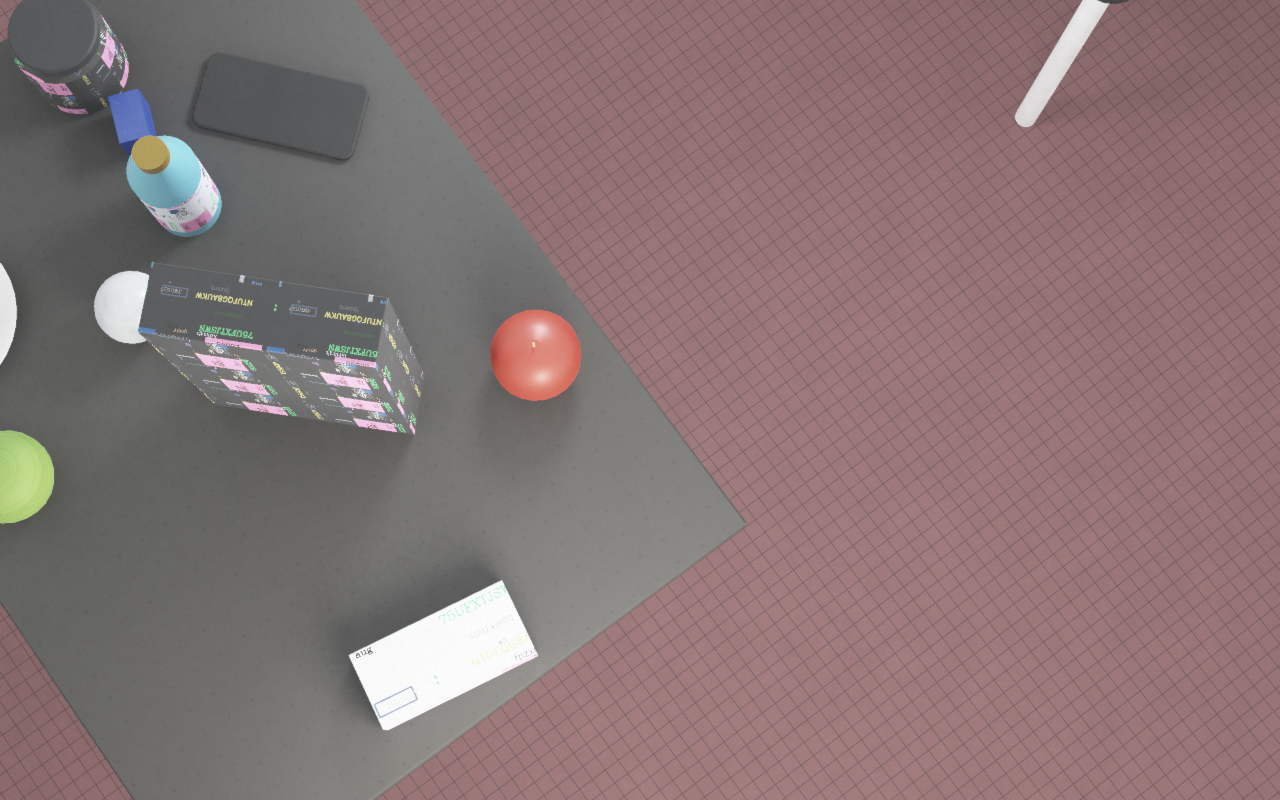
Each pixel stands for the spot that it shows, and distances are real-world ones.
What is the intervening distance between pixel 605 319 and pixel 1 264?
0.965 metres

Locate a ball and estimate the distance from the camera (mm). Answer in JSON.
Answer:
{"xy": [121, 305], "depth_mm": 1727}

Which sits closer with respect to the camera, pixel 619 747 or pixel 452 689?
pixel 452 689

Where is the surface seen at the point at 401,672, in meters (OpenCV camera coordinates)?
(-0.205, 0.234, 1.695)

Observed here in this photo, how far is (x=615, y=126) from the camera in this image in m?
2.638

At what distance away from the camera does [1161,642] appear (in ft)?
8.248

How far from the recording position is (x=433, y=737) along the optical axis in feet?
5.648

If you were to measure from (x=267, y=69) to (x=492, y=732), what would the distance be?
991mm

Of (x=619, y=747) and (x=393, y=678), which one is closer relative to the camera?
(x=393, y=678)

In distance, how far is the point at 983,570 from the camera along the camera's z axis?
2.529m

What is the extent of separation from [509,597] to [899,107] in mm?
1189

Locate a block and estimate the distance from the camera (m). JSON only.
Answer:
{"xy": [131, 118], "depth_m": 1.783}

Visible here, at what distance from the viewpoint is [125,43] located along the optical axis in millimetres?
1840

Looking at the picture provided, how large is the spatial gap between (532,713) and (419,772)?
0.159 meters

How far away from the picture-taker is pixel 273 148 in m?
1.822

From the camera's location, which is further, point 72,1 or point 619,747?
point 619,747

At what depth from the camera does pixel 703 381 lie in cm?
257.3

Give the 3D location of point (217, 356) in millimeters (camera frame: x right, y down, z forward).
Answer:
(-330, -34, 1540)

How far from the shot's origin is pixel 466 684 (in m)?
1.694
